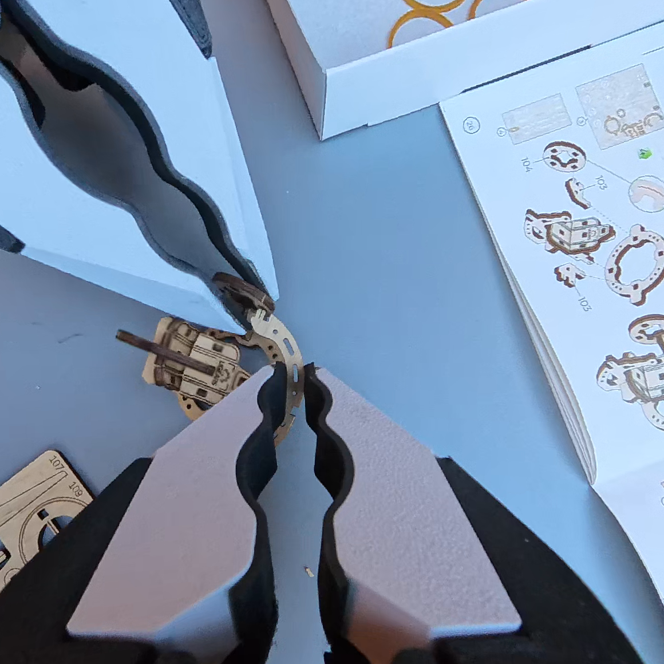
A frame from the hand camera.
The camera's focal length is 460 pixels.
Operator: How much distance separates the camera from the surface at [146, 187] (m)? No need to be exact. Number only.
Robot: 0.18
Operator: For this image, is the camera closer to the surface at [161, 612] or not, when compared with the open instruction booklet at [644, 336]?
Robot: Yep.
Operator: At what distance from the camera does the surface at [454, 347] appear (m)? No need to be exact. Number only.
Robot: 0.18
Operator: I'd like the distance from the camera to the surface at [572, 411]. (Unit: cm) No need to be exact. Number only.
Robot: 17
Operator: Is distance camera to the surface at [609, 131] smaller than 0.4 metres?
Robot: Yep.
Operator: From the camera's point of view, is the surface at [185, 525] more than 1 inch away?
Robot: Yep.
